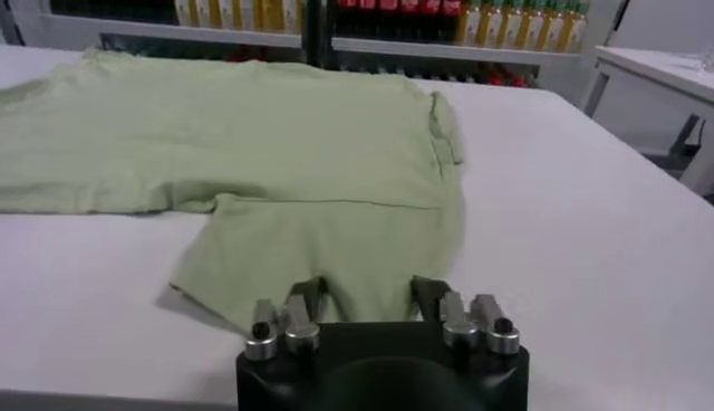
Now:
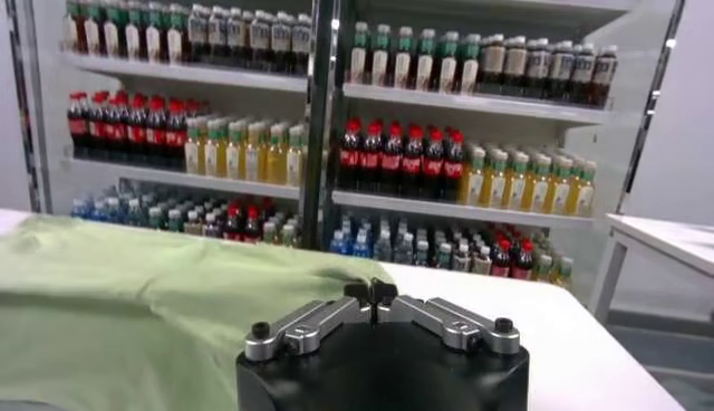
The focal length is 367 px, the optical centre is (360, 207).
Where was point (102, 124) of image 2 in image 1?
out of view
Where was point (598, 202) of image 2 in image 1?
[587, 37]
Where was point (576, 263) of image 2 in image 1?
hidden
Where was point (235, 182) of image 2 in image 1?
[231, 32]
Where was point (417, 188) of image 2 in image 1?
[415, 29]
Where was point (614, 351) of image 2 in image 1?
[587, 124]
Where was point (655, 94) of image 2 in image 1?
out of view
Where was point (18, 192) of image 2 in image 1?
out of view
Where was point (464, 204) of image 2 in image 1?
[460, 45]
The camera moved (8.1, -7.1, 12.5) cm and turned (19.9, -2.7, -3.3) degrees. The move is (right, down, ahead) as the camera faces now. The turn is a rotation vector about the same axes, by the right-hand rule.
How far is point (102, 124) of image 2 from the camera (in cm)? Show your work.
Same point in image 1: out of view, so can't triangulate
Depth by eye ≈ 127.8 cm
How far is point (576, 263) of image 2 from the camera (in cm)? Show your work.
Same point in image 1: hidden, so can't triangulate
Depth by eye ≈ 132.4 cm
